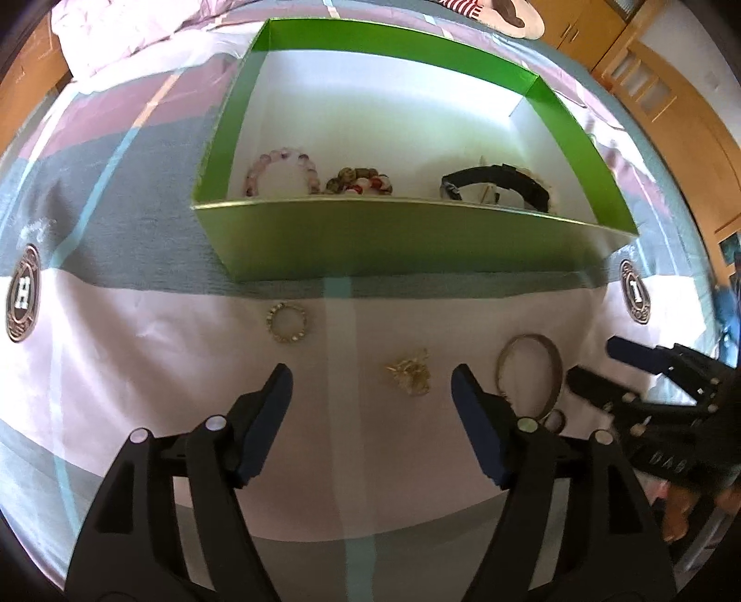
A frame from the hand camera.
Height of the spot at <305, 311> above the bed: 0.0 centimeters.
